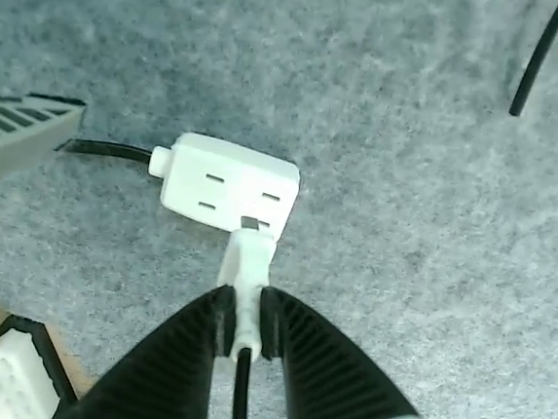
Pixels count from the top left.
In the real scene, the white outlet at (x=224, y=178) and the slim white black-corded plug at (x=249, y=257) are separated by 37 mm, point to point.
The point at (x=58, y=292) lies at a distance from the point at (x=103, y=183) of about 61 mm.
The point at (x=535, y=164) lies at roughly 176 mm from the camera.
